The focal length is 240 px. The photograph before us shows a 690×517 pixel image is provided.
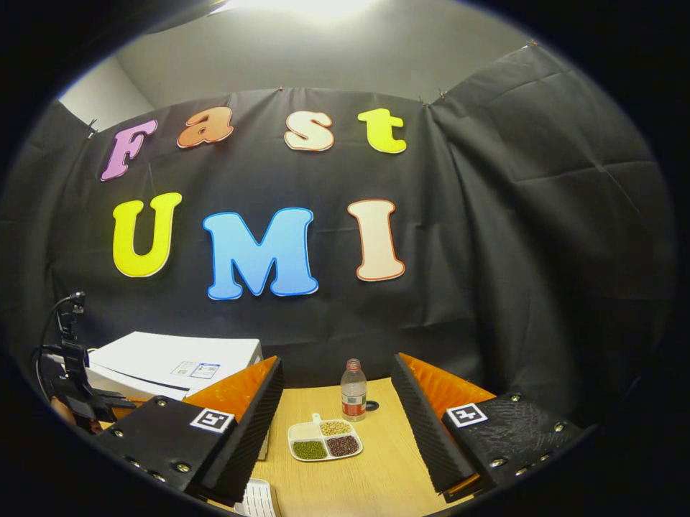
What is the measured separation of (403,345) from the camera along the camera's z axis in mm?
740

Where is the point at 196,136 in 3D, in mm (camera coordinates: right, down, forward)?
(-545, -530, 611)

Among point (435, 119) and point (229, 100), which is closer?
point (229, 100)

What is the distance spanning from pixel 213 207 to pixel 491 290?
94.8 centimetres

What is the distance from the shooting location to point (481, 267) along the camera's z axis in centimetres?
68.7

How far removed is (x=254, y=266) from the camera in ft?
2.184

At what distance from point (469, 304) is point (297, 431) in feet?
2.303

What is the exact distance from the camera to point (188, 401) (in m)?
0.069

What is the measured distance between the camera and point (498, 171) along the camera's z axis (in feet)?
2.024

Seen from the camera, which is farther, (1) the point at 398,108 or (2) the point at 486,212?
(1) the point at 398,108

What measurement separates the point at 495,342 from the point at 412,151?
0.874 meters

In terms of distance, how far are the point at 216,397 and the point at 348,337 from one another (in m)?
0.672

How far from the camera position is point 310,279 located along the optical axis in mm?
706

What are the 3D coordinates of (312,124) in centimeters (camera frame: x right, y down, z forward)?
(-11.8, -59.0, 74.6)

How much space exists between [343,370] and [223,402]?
2.318 ft

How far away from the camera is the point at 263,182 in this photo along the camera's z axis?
26.88 inches

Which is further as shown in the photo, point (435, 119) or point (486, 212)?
point (435, 119)

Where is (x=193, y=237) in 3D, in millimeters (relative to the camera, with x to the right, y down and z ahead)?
(-475, -79, 611)

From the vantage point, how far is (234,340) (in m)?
0.493

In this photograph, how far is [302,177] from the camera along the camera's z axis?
28.39 inches

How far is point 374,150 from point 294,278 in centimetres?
61.8
